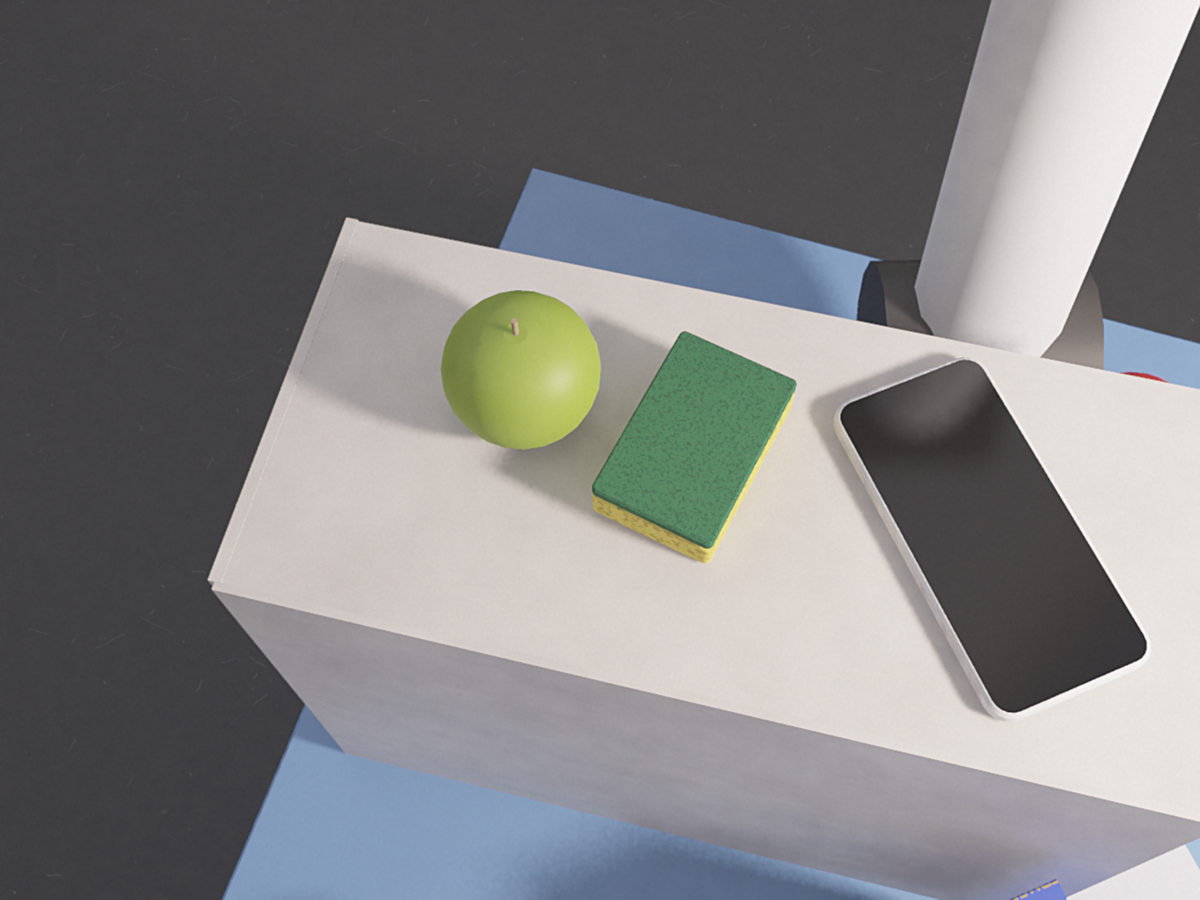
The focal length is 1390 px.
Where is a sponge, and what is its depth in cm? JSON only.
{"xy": [693, 446], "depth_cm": 59.4}
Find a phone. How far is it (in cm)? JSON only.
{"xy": [990, 540], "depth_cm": 59.1}
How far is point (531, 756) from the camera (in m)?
0.75
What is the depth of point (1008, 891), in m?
0.77
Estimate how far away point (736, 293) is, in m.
1.02
